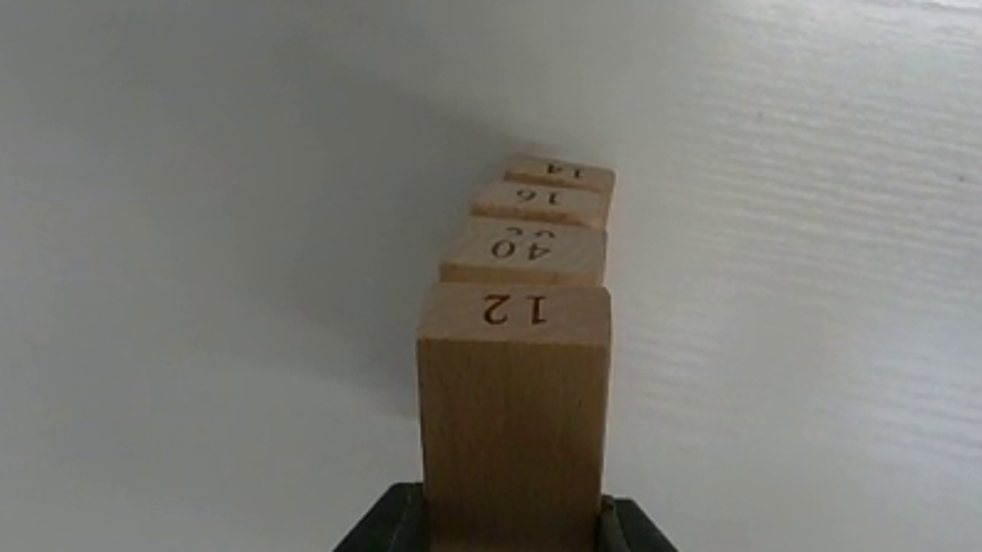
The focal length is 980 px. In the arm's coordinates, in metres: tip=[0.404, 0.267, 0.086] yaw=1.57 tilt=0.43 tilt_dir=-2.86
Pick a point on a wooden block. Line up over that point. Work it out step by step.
Wooden block: at (515, 360)
Going straight down, the gripper lands at: (506, 514)
Gap right in the picture ≈ 0.003 m
Gap up in the picture ≈ 0.031 m
Picture right, in the arm's axes = (cos(yaw), sin(yaw)) = (cos(1.57), sin(1.57)) = (0.001, 1.000)
Picture up, in the arm's axes = (-sin(yaw), cos(yaw)) = (-1.000, 0.001)
Move = gap right × picture right + gap up × picture up = 0.003 × (0.001, 1.000) + 0.031 × (-1.000, 0.001) = (-0.031, 0.003) m
Goal = tip + move = (0.404, 0.267) + (-0.031, 0.003) = (0.373, 0.270) m
Length of the move = √((-0.031)² + 0.003²) = 0.031 m
Lined up already (within 0.02 m)? 0.031 ≥ 0.02, so no
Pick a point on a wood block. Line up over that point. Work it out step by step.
Wood block: at (515, 201)
Going straight down, the gripper lands at: (506, 514)
Gap right in the picture ≈ -0.006 m
Gap up in the picture ≈ 0.031 m
Picture right, in the arm's axes = (cos(yaw), sin(yaw)) = (cos(1.57), sin(1.57)) = (0.001, 1.000)
Picture up, in the arm's axes = (-sin(yaw), cos(yaw)) = (-1.000, 0.001)
Move = gap right × picture right + gap up × picture up = -0.006 × (0.001, 1.000) + 0.031 × (-1.000, 0.001) = (-0.031, -0.006) m
Goal = tip + move = (0.404, 0.267) + (-0.031, -0.006) = (0.373, 0.261) m
Length of the move = √((-0.031)² + (-0.006)²) = 0.032 m
Lined up already (within 0.02 m)? 0.032 ≥ 0.02, so no
